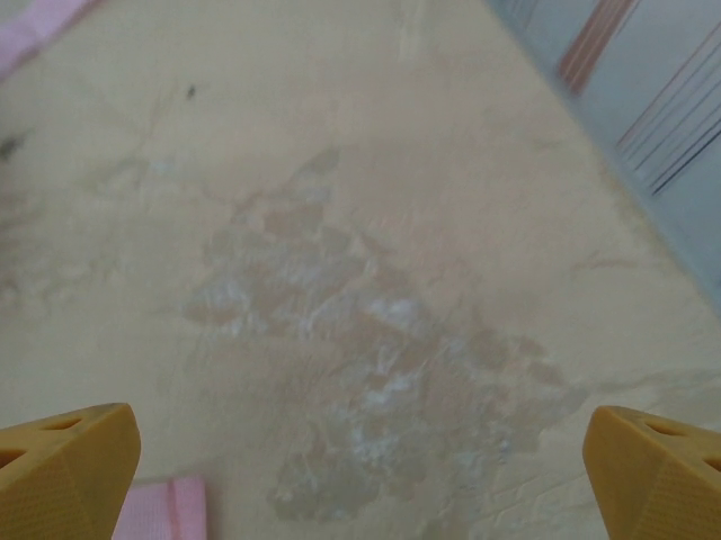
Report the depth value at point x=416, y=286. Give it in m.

0.20 m

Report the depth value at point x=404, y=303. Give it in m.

0.20 m

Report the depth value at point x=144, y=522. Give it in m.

0.15 m

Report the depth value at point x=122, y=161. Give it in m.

0.22 m

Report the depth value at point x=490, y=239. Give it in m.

0.22 m

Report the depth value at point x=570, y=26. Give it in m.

0.34 m

